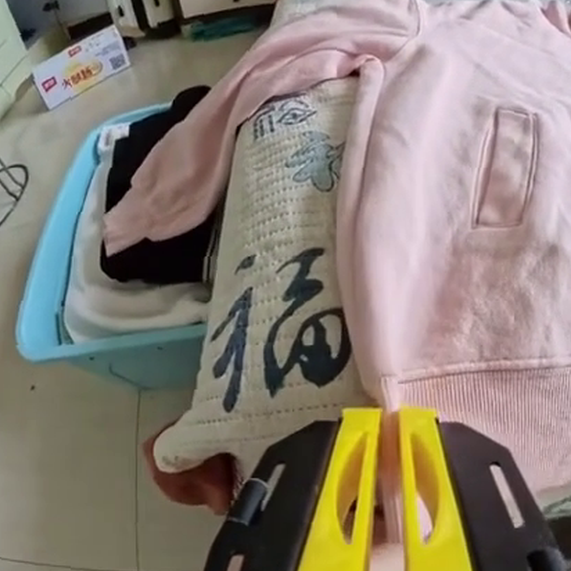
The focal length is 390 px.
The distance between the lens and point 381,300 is 0.237 meters.
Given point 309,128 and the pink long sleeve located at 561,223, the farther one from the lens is point 309,128.
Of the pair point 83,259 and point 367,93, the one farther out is point 83,259.
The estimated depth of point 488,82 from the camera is 0.402 meters.
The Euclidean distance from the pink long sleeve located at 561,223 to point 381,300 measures 0.146 meters.
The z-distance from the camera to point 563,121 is 0.341 meters.
